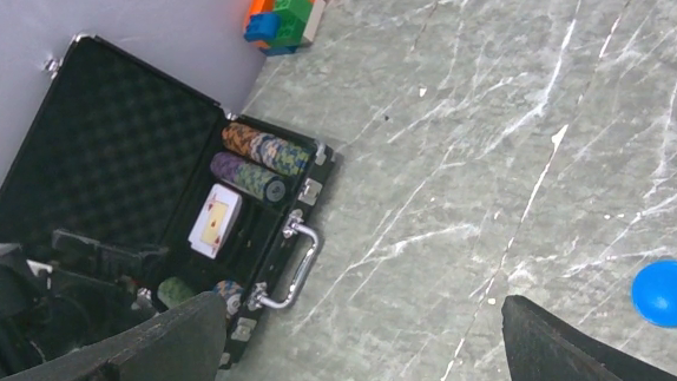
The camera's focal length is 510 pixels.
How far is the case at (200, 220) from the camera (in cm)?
63.4
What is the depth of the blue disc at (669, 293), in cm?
38.4
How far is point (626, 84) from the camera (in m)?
0.448
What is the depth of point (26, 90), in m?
0.631
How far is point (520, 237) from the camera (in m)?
0.465
